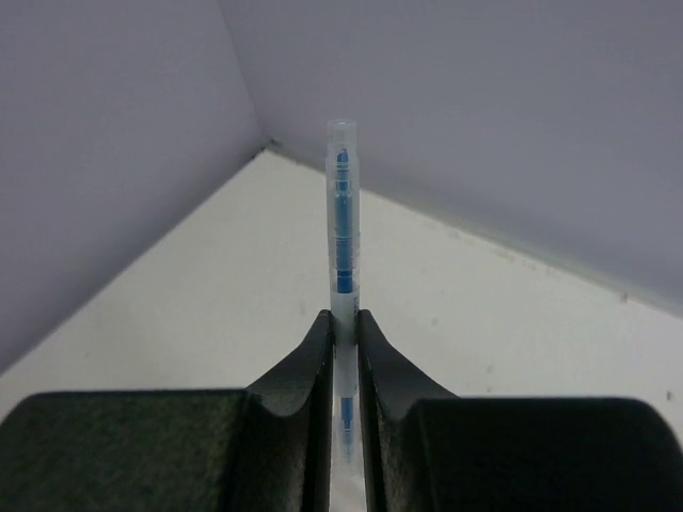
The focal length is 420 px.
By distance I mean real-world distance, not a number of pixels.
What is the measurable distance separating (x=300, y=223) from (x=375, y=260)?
15.1 cm

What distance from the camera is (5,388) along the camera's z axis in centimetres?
58.1

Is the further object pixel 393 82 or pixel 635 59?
pixel 393 82

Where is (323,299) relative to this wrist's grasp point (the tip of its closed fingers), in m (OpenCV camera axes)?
(-0.036, 0.034, 0.448)

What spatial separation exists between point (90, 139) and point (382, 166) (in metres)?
0.446

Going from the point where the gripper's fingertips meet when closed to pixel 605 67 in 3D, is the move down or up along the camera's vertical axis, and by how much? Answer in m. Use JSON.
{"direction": "up", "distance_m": 0.204}

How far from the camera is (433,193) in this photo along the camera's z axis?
674mm

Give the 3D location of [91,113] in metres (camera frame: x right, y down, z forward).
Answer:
(-0.369, -0.212, 0.591)

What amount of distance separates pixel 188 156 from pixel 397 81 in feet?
1.324

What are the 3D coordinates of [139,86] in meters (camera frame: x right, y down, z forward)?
(-0.319, -0.266, 0.630)

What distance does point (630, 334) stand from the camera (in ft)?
1.644

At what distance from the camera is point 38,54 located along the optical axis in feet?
1.699

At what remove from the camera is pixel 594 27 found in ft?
1.241

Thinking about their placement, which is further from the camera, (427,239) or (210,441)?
(427,239)

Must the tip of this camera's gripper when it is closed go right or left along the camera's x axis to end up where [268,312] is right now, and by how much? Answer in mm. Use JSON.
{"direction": "left", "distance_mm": 114}

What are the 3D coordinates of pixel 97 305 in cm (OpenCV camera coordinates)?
(-39.5, 6.7, 65.0)

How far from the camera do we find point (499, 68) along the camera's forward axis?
0.460 meters

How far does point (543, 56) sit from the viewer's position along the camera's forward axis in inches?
16.64

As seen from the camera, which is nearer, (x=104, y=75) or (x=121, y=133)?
(x=104, y=75)

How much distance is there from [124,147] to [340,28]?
37.7 centimetres

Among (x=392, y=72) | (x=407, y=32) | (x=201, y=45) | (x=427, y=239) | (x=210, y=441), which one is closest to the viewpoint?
(x=210, y=441)

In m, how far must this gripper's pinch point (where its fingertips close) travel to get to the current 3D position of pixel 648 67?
0.404

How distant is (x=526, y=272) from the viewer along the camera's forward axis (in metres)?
0.576

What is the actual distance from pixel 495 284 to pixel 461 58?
0.289 meters

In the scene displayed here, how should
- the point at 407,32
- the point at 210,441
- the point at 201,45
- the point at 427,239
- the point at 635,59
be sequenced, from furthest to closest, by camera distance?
the point at 201,45 > the point at 427,239 > the point at 407,32 > the point at 635,59 > the point at 210,441

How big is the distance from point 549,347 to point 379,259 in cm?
25.5

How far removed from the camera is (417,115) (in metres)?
0.580
